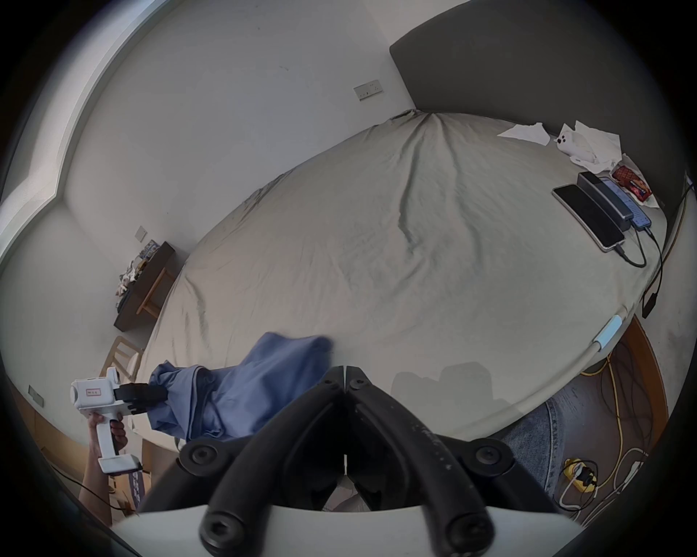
How far are point 468,330 and point 218,190 from each other (cm)?

165.8 centimetres

How far are point 206,316 and point 462,152 from each other (cm)?

85.0 centimetres

How far are point 192,267 and point 481,365 from each other (cm)?

132.9 centimetres

